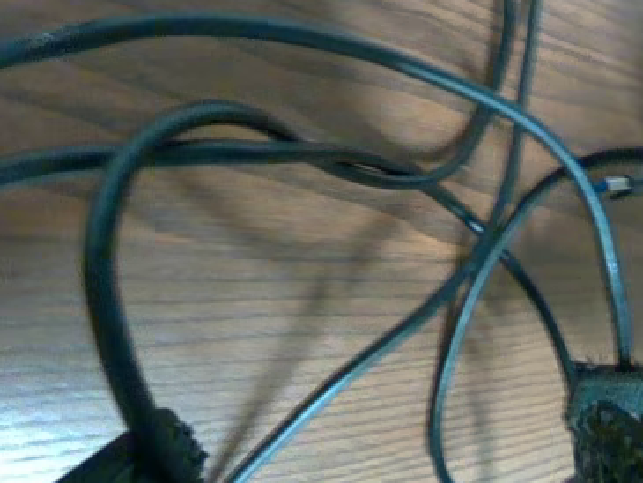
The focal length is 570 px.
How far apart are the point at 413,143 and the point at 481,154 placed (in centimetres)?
3.1

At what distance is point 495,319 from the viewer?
206 mm

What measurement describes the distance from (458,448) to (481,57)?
0.458ft

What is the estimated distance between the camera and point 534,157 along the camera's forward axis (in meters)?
0.212

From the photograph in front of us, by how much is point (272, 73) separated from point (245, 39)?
0.011m

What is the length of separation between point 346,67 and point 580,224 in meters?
0.122

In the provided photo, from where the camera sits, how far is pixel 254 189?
161mm

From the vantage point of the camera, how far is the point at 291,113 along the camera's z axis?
0.541ft

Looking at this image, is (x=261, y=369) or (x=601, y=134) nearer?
(x=261, y=369)

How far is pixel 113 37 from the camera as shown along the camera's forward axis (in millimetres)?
143

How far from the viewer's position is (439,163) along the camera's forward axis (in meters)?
0.190

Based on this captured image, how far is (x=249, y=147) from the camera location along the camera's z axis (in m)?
0.158

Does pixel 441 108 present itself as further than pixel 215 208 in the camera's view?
Yes

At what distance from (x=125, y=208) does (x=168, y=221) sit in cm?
1.0

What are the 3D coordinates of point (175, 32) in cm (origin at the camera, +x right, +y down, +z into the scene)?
(-3.7, -5.3, 14.9)

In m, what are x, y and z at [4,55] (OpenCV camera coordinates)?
(-0.069, -0.041, 0.133)

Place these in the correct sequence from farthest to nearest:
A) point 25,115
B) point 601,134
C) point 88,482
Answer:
point 601,134, point 25,115, point 88,482

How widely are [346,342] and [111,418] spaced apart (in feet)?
0.221

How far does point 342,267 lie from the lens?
0.574ft

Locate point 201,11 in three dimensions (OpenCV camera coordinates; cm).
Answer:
(-3.1, -6.0, 15.2)

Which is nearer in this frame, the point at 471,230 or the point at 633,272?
the point at 471,230

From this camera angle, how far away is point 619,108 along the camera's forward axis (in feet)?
0.769

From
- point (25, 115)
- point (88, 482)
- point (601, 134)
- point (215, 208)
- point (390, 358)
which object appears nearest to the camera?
point (88, 482)
